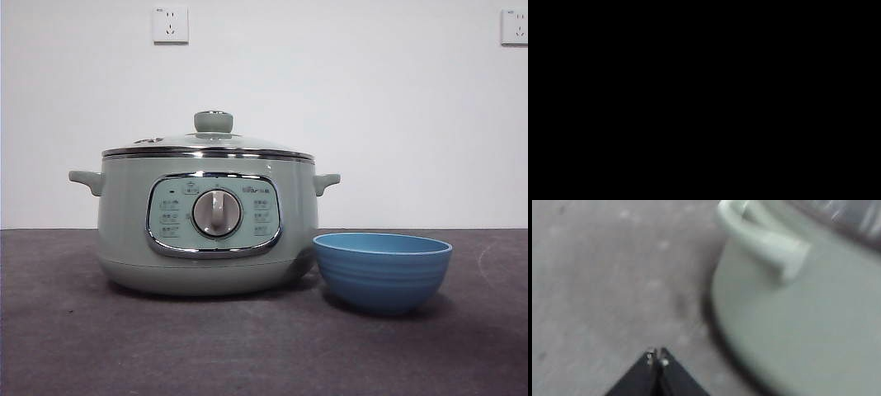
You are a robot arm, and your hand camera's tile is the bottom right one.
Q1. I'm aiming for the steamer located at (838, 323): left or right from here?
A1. Right, I think.

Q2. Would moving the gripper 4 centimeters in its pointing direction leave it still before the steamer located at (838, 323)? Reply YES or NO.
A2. YES

